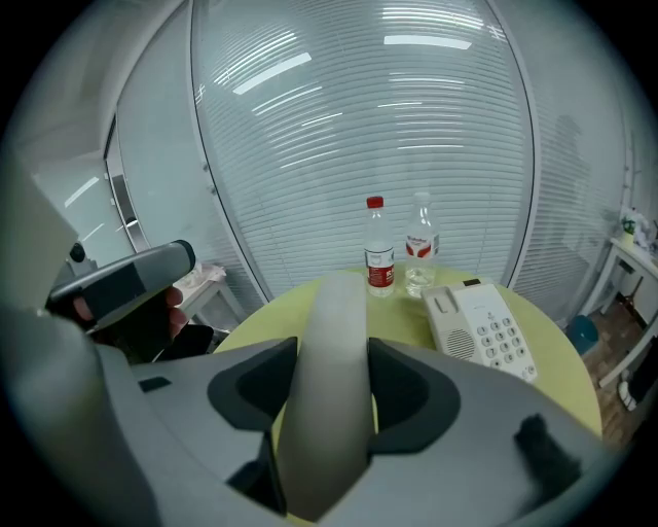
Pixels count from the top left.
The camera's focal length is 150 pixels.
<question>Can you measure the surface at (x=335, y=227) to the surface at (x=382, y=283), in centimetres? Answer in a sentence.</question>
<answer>It comes to 25.3 cm.</answer>
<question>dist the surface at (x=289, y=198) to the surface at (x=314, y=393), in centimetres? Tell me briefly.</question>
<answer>approx 51.7 cm</answer>
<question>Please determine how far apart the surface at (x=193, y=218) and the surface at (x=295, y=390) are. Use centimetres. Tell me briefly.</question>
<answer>About 86.1 cm apart.</answer>
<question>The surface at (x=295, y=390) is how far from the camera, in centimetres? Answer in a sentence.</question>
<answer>It's roughly 8.9 cm from the lens.</answer>
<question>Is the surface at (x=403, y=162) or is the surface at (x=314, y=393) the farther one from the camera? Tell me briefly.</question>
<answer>Looks like the surface at (x=403, y=162).</answer>
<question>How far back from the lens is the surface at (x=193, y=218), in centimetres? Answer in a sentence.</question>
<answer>The depth is 58.9 cm.</answer>
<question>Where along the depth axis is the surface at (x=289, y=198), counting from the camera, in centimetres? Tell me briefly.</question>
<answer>48.5 cm.</answer>
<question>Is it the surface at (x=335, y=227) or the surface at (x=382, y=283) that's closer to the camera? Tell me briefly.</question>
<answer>Closer: the surface at (x=382, y=283)</answer>
